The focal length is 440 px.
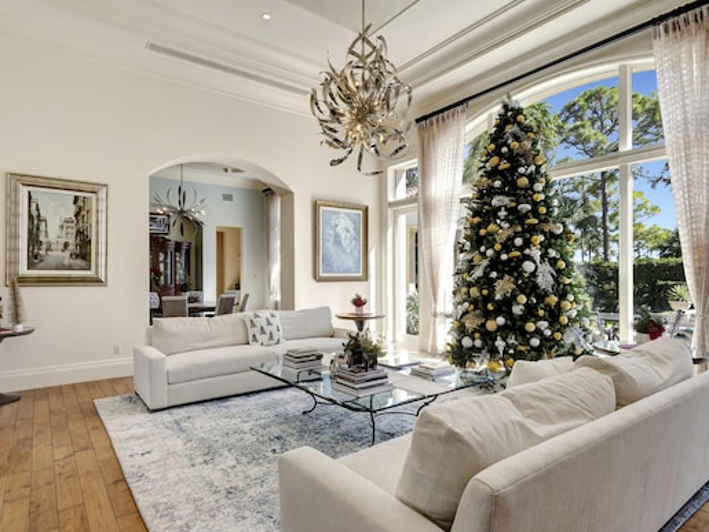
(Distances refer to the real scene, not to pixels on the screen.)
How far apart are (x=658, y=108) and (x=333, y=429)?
4425 millimetres

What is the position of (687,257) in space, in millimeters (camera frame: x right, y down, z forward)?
(2993, -82, 3981)

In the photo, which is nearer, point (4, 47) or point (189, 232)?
point (4, 47)

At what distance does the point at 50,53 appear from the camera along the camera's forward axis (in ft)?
15.9

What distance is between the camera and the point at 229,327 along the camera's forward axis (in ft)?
15.9

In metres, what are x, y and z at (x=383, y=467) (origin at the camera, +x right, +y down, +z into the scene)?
(0.12, 0.81, 1.78)

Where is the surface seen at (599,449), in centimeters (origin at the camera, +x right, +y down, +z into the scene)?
(79, 59, 143)

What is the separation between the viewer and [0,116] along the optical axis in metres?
4.57

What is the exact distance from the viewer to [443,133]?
20.7 feet

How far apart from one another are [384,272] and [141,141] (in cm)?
423

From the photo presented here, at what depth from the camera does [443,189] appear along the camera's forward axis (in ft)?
20.7

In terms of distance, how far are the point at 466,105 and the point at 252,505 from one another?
546cm

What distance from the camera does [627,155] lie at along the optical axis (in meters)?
4.58

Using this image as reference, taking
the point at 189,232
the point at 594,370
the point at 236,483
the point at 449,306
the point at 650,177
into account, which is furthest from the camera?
the point at 189,232

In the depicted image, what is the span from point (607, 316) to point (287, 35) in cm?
479

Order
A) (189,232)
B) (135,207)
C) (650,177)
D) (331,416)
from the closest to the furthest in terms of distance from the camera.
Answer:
(331,416)
(650,177)
(135,207)
(189,232)

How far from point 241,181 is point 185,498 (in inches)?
340

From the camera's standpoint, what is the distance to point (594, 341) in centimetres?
469

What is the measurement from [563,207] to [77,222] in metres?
5.68

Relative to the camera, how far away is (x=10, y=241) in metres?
4.61

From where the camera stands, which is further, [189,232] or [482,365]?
[189,232]

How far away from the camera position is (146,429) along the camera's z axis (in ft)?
11.4

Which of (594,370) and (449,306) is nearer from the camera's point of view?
(594,370)
